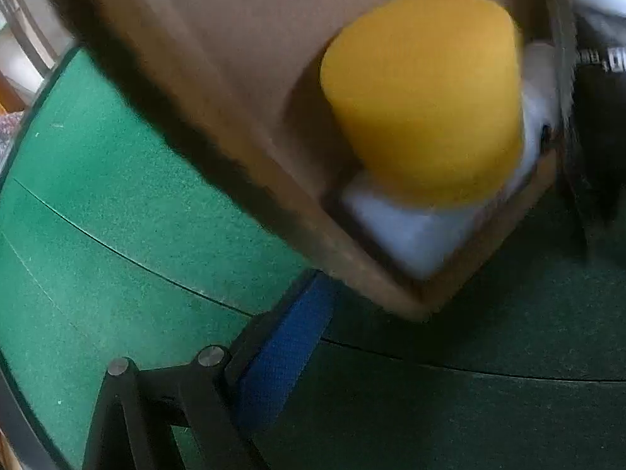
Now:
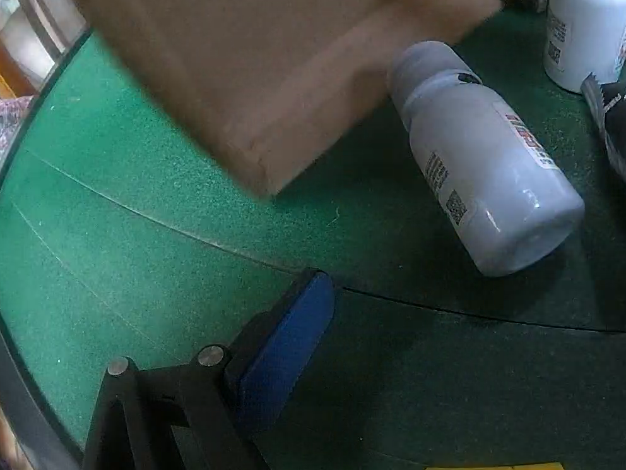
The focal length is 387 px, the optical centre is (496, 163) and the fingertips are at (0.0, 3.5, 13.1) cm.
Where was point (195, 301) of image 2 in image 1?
[185, 350]
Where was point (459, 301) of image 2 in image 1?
[450, 355]
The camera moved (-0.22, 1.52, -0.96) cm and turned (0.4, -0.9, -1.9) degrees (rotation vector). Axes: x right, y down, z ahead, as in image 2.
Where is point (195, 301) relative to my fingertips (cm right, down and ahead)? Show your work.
Same point in image 1: (185, 350)
Lens distortion: too large to triangulate
Depth by eye ~ 11.2 cm
Right of the camera ~ -11.9 cm
Down from the camera ~ 5.5 cm
Offset = (right, down, depth) - fingertips = (-11.9, 5.5, 11.2) - (0.0, 3.5, 13.1) = (-11.9, 2.0, -1.9) cm
If I closed now, would that point be between the fingertips? no
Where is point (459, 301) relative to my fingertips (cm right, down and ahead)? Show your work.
Same point in image 1: (450, 355)
Lens distortion: too large to triangulate
Depth by eye ~ 11.5 cm
Right of the camera ~ -1.2 cm
Down from the camera ~ 4.3 cm
Offset = (right, down, depth) - fingertips = (-1.2, 4.3, 11.5) - (0.0, 3.5, 13.1) = (-1.2, 0.8, -1.6) cm
If I closed now, would that point be between the fingertips? yes
